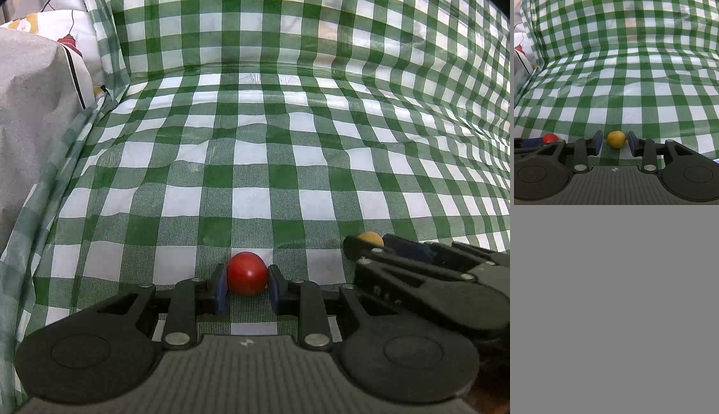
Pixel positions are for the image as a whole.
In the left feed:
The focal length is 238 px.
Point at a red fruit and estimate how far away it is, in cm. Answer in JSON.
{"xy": [247, 273], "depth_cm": 14.3}
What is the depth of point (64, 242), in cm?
16.7
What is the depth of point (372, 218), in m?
0.21
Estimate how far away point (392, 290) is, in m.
0.08
